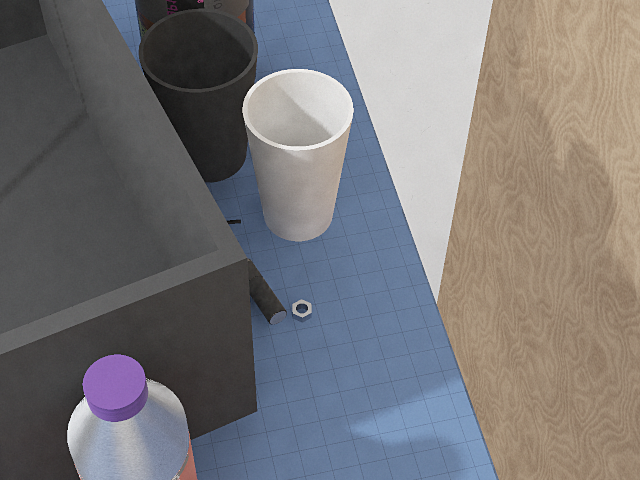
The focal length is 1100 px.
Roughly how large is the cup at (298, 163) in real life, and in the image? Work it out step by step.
Physical size ≈ 12.4 cm
Opposite edges: (298, 69), (298, 240)
Size in pixels = 240 − 69 = 171 px
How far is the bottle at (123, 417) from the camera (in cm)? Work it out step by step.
Physical size ≈ 5.8 cm
Opposite edges: (71, 417), (185, 417)
Size in pixels = 185 − 71 = 114 px
Depth = focal length × physical size ÷ size in pixels = 1100 × 5.8 ÷ 114 = 56.0 cm
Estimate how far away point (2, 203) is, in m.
0.798
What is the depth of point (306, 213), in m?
0.754
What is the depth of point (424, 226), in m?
1.780
